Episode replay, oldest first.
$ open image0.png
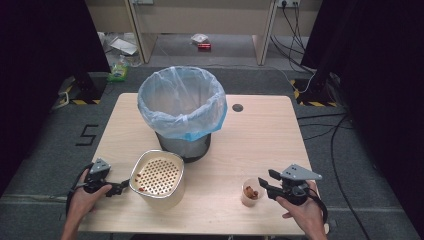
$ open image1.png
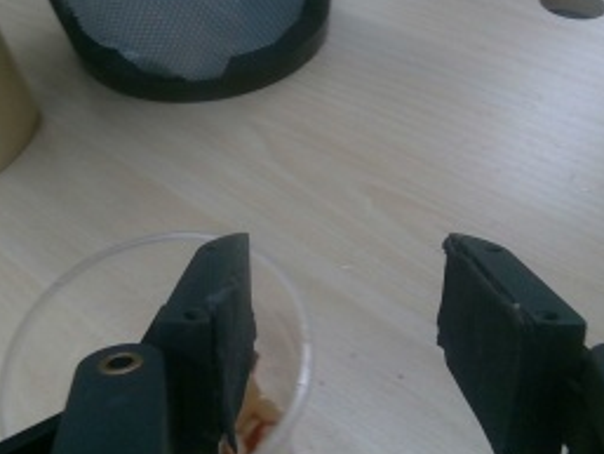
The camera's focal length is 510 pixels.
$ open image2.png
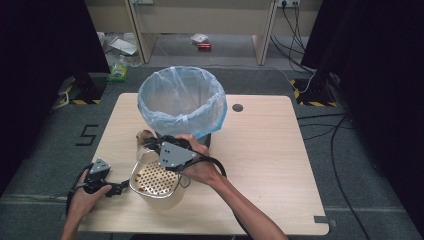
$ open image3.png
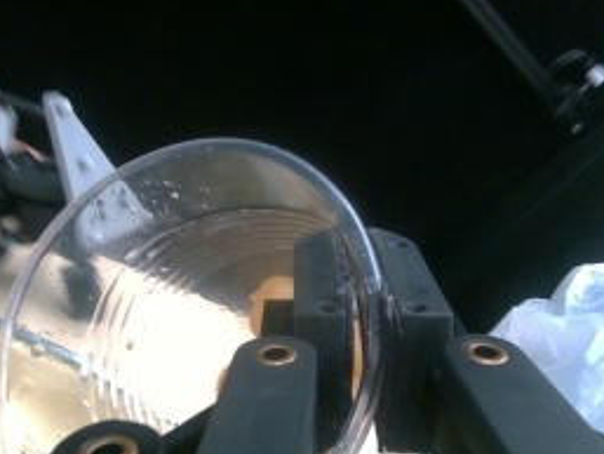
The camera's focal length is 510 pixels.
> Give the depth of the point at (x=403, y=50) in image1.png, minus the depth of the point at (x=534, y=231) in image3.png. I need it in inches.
-34.8
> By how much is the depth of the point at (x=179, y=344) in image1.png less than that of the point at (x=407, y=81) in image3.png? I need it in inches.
42.7
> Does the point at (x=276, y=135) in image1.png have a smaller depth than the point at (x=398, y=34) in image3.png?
Yes
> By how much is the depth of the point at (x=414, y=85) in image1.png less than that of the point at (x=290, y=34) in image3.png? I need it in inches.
29.1
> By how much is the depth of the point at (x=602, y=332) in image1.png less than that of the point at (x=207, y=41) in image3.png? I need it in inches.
33.2
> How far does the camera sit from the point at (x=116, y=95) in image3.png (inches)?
43.0
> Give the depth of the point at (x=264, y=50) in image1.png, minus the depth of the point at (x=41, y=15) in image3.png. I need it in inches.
-25.2
